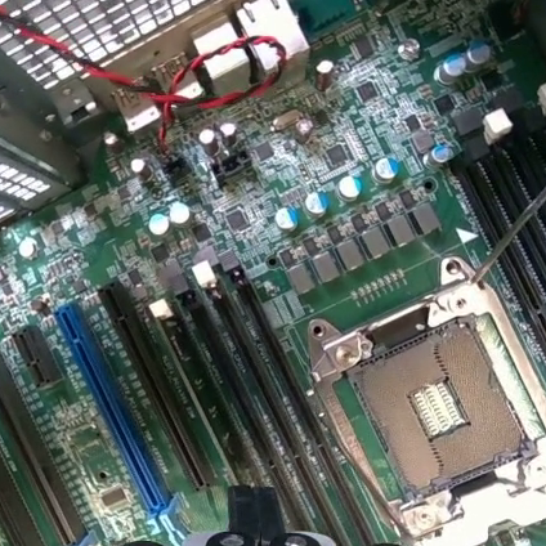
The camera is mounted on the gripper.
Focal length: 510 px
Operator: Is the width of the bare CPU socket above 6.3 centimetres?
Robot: No
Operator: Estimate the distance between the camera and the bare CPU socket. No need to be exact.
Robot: 20 centimetres
